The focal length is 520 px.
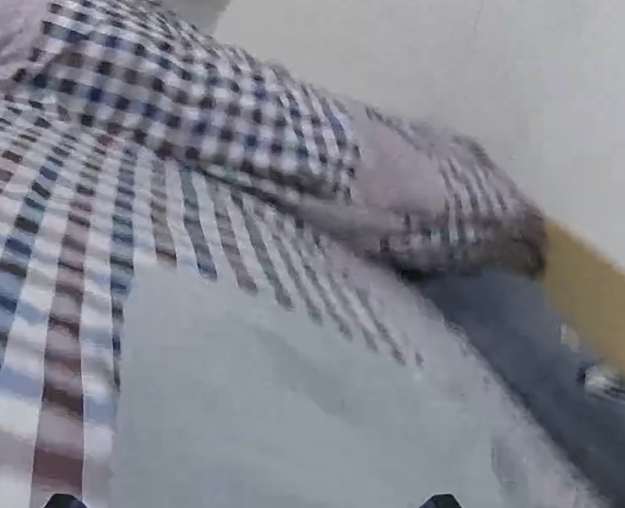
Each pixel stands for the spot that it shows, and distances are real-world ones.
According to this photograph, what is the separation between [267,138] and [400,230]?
359mm

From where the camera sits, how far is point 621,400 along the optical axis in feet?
2.709

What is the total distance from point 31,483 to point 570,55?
196.6 centimetres

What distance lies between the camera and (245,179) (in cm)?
91.9

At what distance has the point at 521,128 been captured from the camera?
5.551 feet

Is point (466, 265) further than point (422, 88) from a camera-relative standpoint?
No

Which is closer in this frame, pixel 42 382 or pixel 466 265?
pixel 42 382

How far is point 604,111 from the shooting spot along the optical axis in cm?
147.8

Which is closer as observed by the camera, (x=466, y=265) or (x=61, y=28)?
(x=61, y=28)

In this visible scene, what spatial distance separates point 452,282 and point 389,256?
0.199 metres

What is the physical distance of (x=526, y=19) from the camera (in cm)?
151.1

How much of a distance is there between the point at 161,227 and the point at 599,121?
58.06 inches

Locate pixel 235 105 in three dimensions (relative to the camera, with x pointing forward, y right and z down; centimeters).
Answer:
(88.6, -12.6, -26.2)

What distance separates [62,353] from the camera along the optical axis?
30.4cm

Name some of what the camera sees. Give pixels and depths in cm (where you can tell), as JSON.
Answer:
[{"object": "rolled checked quilt", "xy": [189, 114], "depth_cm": 84.9}, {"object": "pale blue-white garment", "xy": [284, 454]}]

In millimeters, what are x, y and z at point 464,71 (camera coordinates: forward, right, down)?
(1527, 478, -584)

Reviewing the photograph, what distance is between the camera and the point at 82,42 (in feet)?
2.401

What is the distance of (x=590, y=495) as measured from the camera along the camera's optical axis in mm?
714
